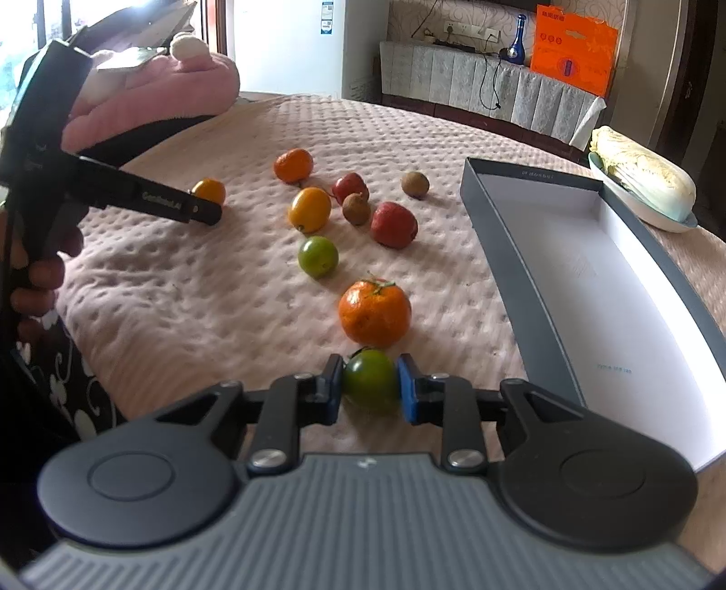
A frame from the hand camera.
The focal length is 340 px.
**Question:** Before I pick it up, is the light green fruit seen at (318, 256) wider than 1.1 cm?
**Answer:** yes

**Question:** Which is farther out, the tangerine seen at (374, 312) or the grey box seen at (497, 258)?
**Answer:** grey box

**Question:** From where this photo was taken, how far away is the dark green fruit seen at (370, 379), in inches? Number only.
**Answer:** 5.0

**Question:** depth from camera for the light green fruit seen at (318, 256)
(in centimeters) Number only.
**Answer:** 21.6

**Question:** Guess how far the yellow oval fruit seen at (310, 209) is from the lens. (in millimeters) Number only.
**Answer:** 250

